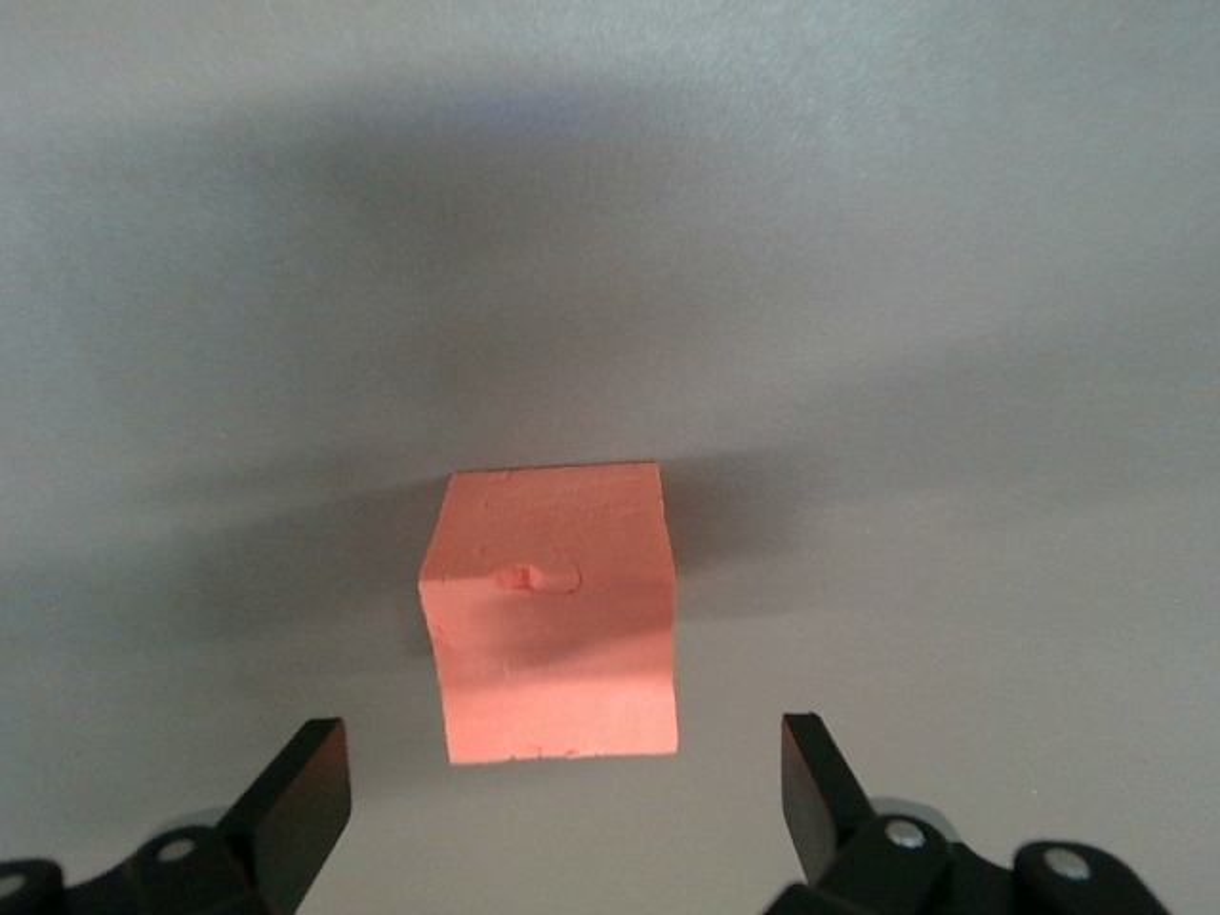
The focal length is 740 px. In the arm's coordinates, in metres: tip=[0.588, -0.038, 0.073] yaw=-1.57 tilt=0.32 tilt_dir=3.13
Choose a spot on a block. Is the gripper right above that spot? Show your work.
Block: at (548, 595)
Going straight down, the gripper lands at: (571, 647)
Error right in the image ≈ -0.005 m
Error up in the image ≈ 0.016 m
Image right, in the arm's axes = (cos(yaw), sin(yaw)) = (cos(-1.57), sin(-1.57)) = (0.001, -1.000)
Image up, in the arm's axes = (-sin(yaw), cos(yaw)) = (1.000, 0.001)
Move = error right × image right + error up × image up = -0.005 × (0.001, -1.000) + 0.016 × (1.000, 0.001) = (0.016, 0.005) m
Target = tip + move = (0.588, -0.038) + (0.016, 0.005) = (0.604, -0.033) m
Distance to move = √(0.016² + 0.005²) = 0.017 m
Lined up (within 0.02 m)? 0.017 < 0.02, so yes
